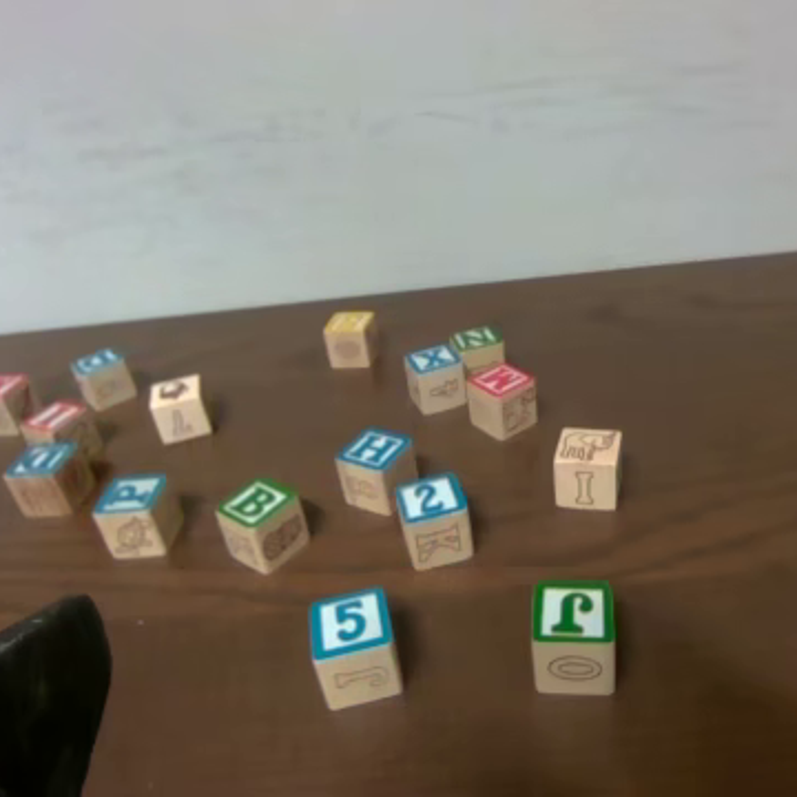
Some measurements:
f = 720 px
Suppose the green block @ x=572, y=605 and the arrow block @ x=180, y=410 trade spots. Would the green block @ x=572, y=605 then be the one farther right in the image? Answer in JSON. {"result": "no"}
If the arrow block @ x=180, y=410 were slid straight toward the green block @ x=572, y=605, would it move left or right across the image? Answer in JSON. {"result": "right"}
